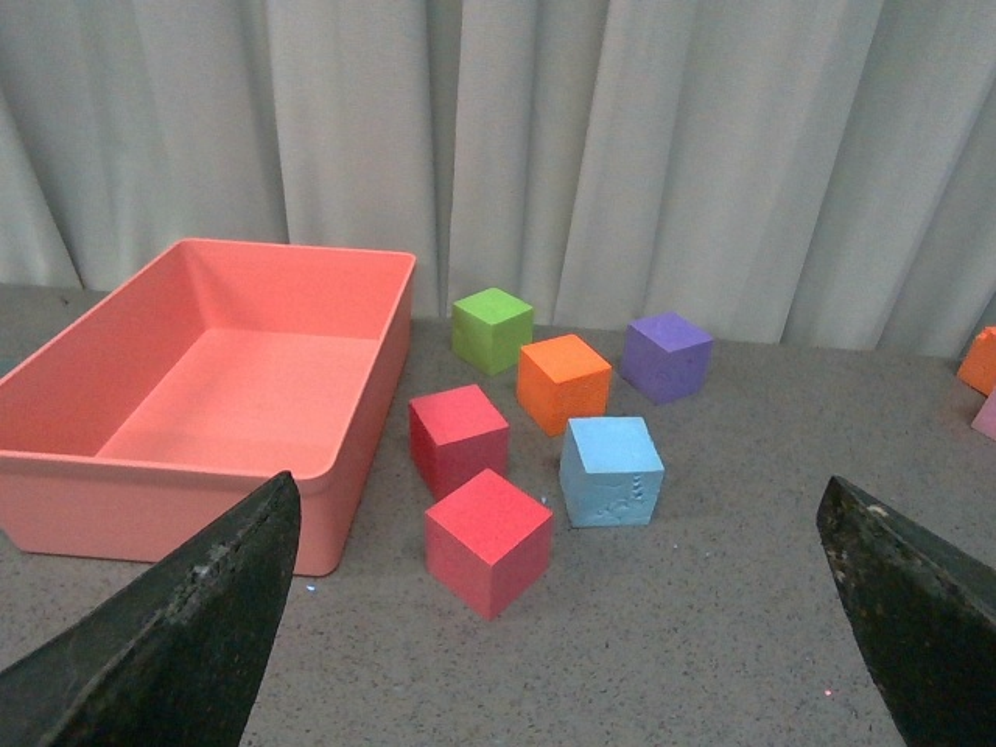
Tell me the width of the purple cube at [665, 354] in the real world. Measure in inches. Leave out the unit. 3.2
